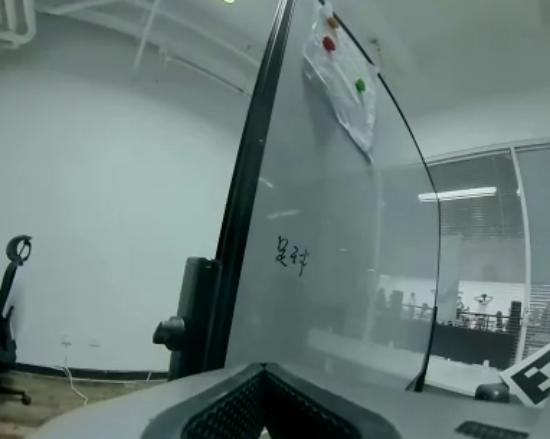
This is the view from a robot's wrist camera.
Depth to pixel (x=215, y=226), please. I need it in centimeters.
Close to 225.9 centimeters.

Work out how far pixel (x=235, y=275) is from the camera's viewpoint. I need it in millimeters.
Pixel (x=235, y=275) sits about 164 millimeters away.

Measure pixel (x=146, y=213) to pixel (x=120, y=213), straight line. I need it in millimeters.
That's roughly 231 millimeters.

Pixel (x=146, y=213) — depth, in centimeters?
180.9 centimeters.

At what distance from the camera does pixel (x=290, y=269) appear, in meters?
0.208 meters from the camera.

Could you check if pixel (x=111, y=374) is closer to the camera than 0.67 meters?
no

